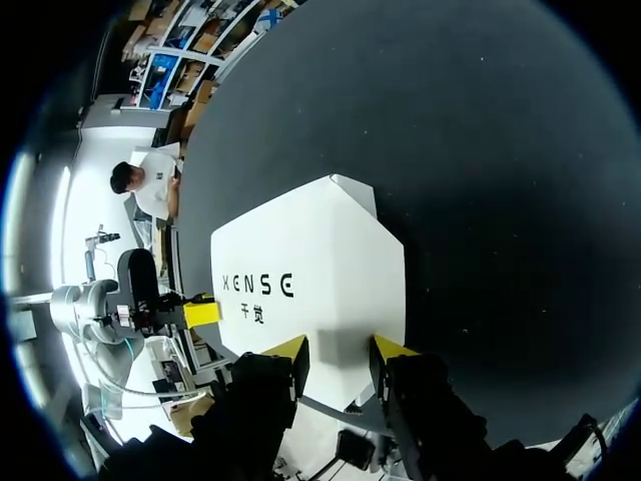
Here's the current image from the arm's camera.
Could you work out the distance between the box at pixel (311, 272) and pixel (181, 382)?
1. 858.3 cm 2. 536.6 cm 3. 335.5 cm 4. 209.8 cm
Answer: 3
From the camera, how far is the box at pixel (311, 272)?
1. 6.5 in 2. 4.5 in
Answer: 2
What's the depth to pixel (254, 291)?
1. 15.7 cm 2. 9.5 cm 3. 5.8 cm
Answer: 1
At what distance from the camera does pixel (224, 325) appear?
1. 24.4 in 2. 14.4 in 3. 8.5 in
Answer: 3
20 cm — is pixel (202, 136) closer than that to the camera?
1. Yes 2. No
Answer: 2
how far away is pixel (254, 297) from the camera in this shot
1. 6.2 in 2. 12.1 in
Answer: 1
